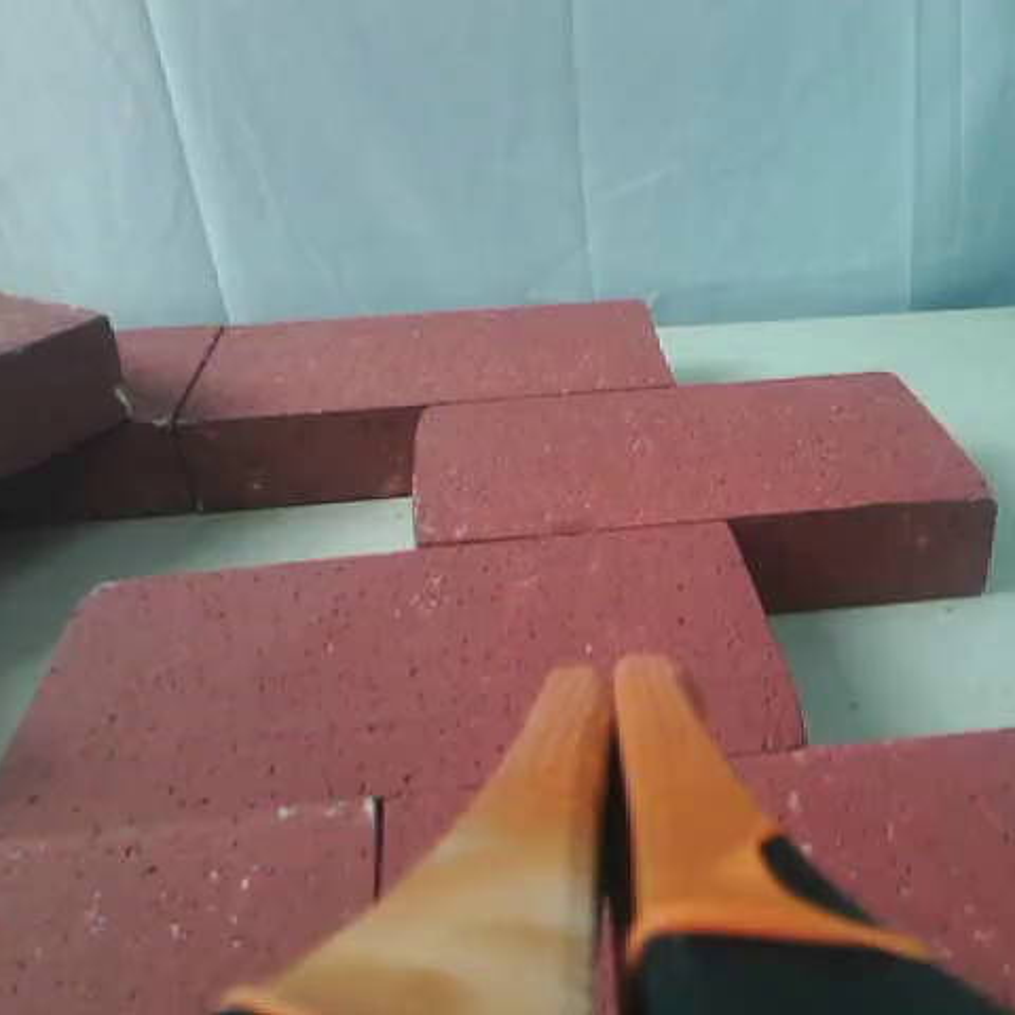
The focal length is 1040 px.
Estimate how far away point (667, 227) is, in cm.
69.5
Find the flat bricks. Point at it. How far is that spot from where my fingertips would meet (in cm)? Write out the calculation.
Where the fingertips would meet: at (619, 739), depth: about 12.0 cm
Flat bricks: at (417, 646), depth: about 34.6 cm
Forward = object depth - fingertip depth = 34.6 - 12.0 = 22.6 cm
Right of the fingertips: about -6.8 cm
Down from the fingertips: about 2.9 cm
Straight-line distance = sqrt(forward^2 + right^2 + down^2) = sqrt(22.6^2 + (-6.8)^2 + 2.9^2) = 23.8 cm
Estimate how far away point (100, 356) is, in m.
0.46
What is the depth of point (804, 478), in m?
0.43
